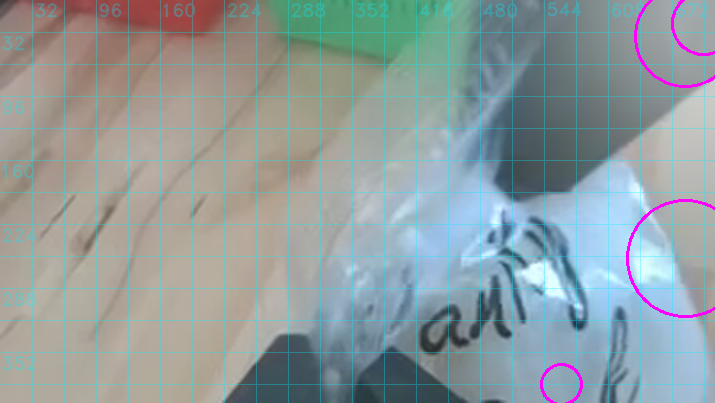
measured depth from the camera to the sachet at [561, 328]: 4.6 inches
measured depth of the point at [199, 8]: 16.4 inches
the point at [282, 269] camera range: 12.9 inches
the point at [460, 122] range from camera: 4.5 inches
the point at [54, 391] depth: 11.3 inches
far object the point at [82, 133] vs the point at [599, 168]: The point at [82, 133]
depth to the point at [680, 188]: 14.1 inches
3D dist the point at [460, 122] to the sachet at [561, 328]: 1.3 inches
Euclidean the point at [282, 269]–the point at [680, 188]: 6.6 inches
